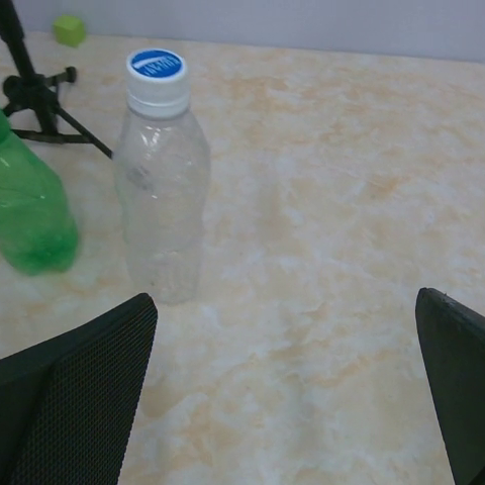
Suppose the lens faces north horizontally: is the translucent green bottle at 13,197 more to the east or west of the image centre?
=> west
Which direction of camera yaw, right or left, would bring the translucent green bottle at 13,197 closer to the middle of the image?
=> left
